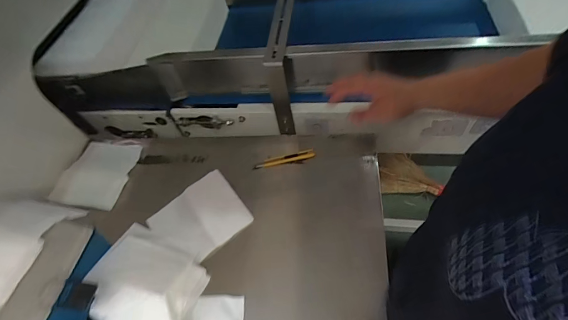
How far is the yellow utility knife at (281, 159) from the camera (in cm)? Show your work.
Edge pixels: (252, 167), (315, 153)
Real size across the line of sight ≈ 14.0 cm
Apparent size = √((315 - 252)² + (167 - 153)²) = 65 px
Focal length ≈ 310 px
Depth = focal length · real size / apparent size = 310 · 14.0 / 65 = 66.8 cm
